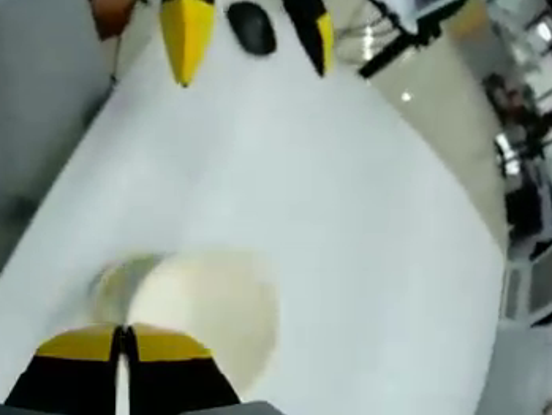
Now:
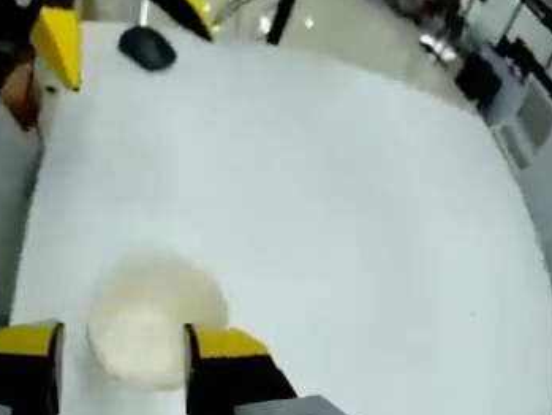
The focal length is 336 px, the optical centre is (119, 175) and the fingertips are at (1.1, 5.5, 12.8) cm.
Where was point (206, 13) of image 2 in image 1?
[329, 47]
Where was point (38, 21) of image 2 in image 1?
[175, 4]
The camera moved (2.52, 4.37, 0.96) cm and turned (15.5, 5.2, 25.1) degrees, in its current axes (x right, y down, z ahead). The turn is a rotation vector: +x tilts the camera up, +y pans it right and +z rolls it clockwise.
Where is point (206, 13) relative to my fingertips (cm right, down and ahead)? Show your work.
Same point in image 1: (329, 47)
Lens distortion: too large to triangulate
Depth ≈ 24.2 cm
Right of the camera ≈ 7.0 cm
Down from the camera ≈ -13.1 cm
Offset = (right, down, depth) - fingertips = (7.0, -13.1, 24.2) - (1.1, 5.5, 12.8) = (5.9, -18.6, 11.4) cm
Would closing now pinch that exact spot? no
